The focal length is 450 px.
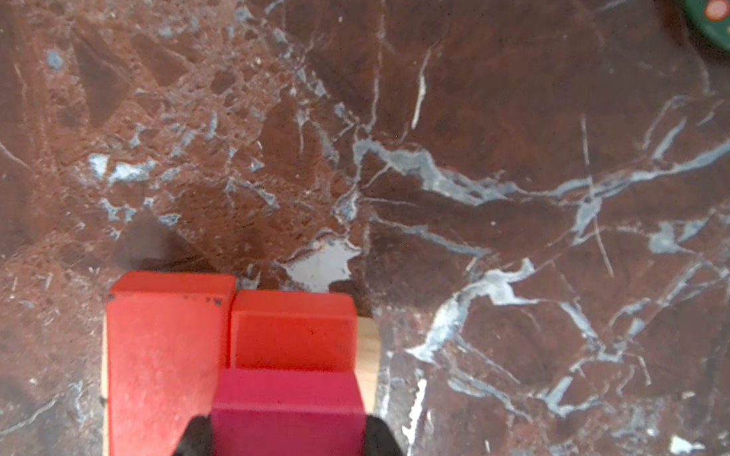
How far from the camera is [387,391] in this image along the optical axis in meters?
0.145

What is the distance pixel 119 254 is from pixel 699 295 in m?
0.169

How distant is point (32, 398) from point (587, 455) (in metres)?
0.172

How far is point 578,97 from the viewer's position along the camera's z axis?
0.135 m

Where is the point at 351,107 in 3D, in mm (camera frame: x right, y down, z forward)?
(-5, -32, 126)

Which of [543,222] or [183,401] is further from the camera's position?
[543,222]

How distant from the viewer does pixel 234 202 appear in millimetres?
127

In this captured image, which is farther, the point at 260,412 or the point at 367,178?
the point at 367,178

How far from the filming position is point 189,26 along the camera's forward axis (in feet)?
0.376

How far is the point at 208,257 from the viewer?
12.9cm

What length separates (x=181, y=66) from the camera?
117 mm

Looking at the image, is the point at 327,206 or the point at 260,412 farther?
the point at 327,206

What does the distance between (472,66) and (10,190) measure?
13.8 centimetres

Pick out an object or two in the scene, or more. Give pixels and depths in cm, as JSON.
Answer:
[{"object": "red rectangles", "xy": [163, 386], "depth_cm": 10.4}]

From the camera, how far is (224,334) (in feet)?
0.341

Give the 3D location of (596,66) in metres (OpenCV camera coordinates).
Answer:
(0.062, -0.042, 0.134)

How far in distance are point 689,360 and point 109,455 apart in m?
0.164

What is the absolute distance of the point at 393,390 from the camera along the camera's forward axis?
14.6 centimetres
